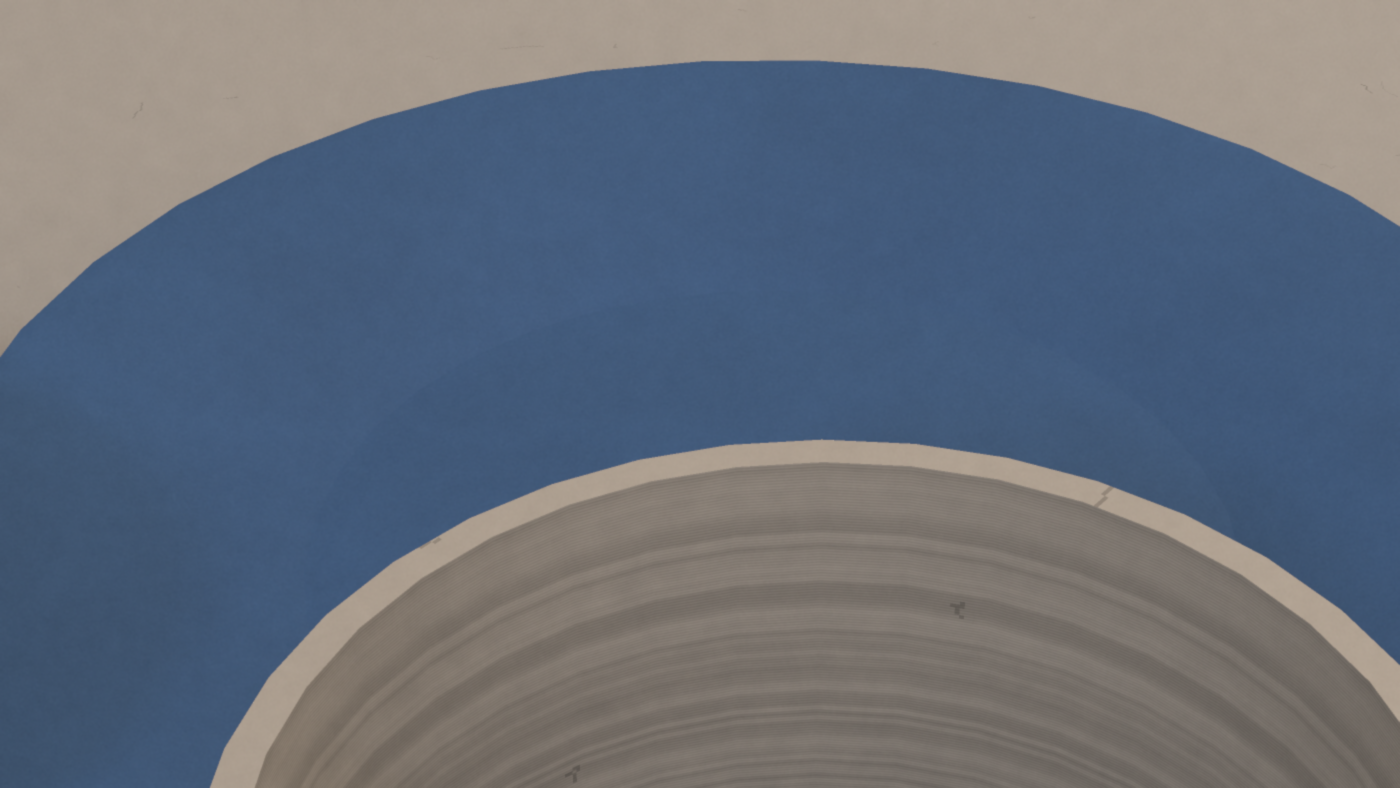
Comparing point (1359, 56) with point (637, 444), the object at greater depth is point (1359, 56).
Seen from the camera, point (376, 94) lies at a depth of 0.476m.
As the crow flies, point (875, 421) to point (284, 393) is 0.093m.
From where the picture was taken, point (875, 421) is about 0.376m away.
Checking point (902, 198) against point (1273, 456), the farther from the camera turns out to be point (902, 198).
The camera is separated from point (284, 393) by 0.376m.
Point (637, 444) and point (1273, 456) are 0.097m apart.
